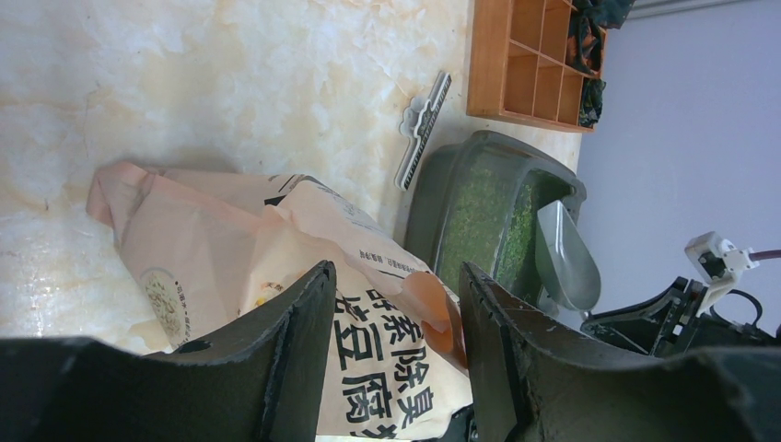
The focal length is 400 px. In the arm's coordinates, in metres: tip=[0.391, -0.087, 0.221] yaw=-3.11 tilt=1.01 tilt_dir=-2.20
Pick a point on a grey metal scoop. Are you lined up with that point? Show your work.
Grey metal scoop: at (567, 271)
Where the gripper would land if lowered straight down: (374, 266)
Offset right in the image ≈ 0.391 m
Offset up in the image ≈ -0.088 m
Image right, in the arm's axes = (cos(yaw), sin(yaw)) = (cos(-3.11), sin(-3.11)) = (-1.000, -0.032)
Image up, in the arm's axes = (-sin(yaw), cos(yaw)) = (0.032, -1.000)
Move = offset right × image right + offset up × image up = 0.391 × (-1.000, -0.032) + (-0.088) × (0.032, -1.000) = (-0.394, 0.075) m
New position = tip + move = (0.391, -0.087) + (-0.394, 0.075) = (-0.003, -0.012) m
Distance to move = √((-0.394)² + 0.075²) = 0.401 m
Lined up (within 0.02 m)? 0.401 ≥ 0.02, so no
